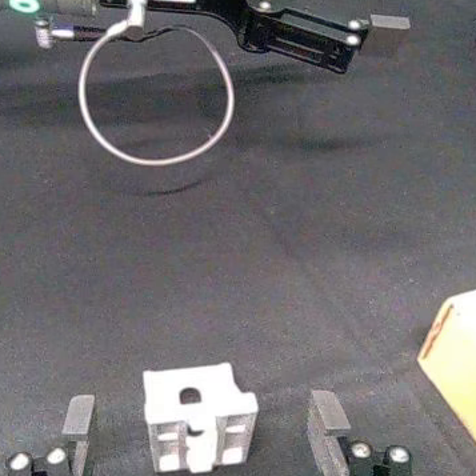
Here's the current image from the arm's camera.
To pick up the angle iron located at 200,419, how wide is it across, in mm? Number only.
35
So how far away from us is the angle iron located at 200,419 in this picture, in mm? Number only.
163
